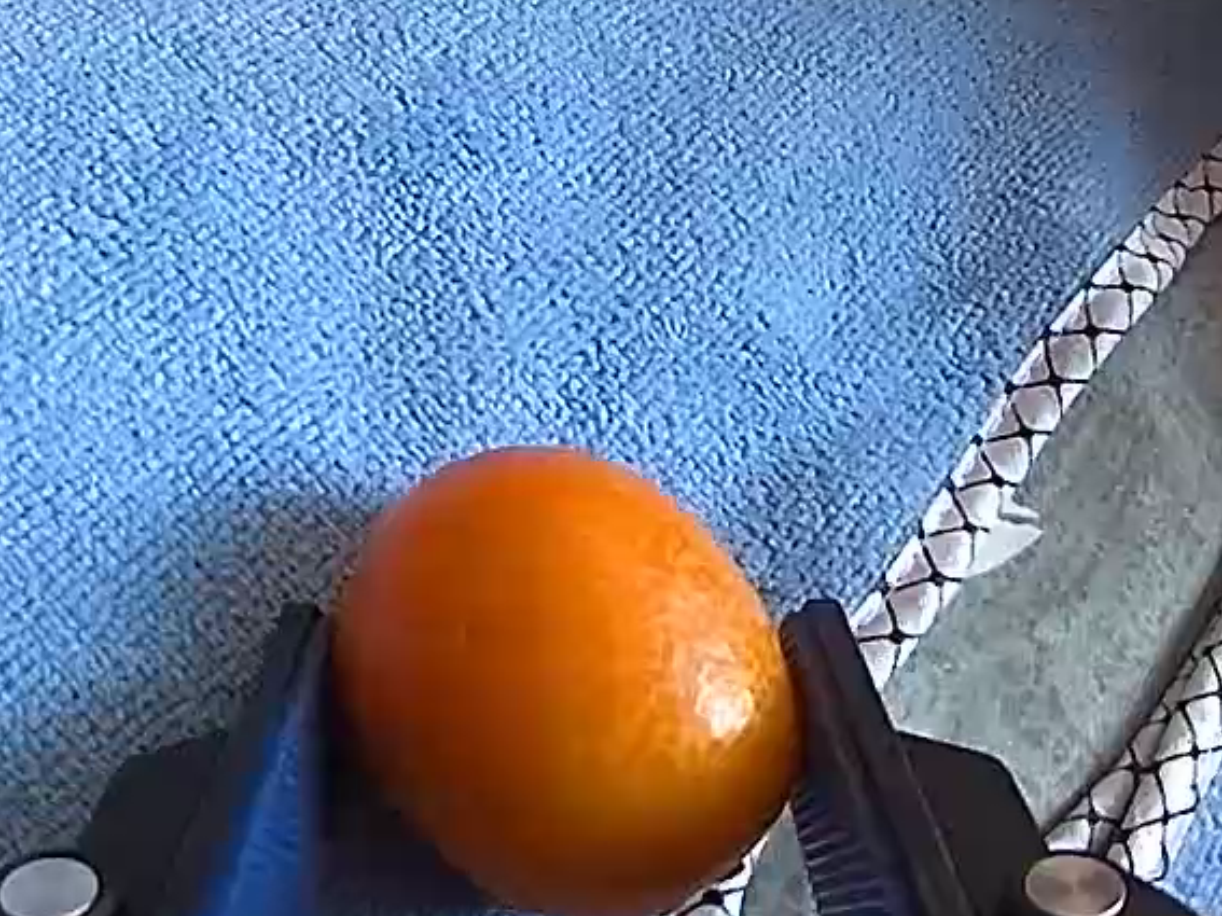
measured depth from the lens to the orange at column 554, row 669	9.9 cm
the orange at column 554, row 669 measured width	4.1 cm
